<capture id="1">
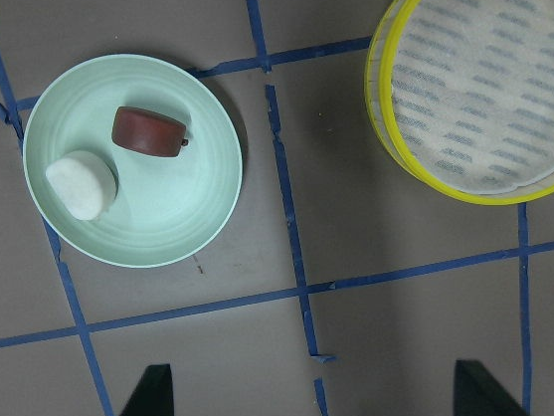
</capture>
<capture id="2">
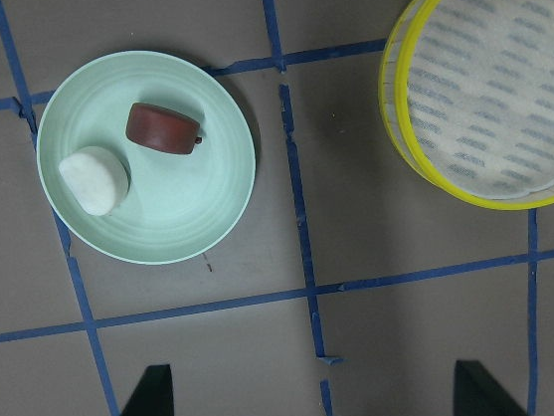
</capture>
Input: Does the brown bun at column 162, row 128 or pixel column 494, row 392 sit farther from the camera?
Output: the brown bun at column 162, row 128
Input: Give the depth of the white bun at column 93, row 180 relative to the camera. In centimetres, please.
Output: 41.2 centimeters
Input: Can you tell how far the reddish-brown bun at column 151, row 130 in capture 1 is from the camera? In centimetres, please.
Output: 40.1 centimeters
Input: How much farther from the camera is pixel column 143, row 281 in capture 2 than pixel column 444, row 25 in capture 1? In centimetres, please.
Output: 8.1 centimeters
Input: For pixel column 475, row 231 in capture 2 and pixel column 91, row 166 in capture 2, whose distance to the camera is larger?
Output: pixel column 475, row 231 in capture 2
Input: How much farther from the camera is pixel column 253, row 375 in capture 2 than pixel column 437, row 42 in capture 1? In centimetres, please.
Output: 11.3 centimeters
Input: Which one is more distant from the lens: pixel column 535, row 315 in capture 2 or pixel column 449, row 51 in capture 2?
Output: pixel column 535, row 315 in capture 2
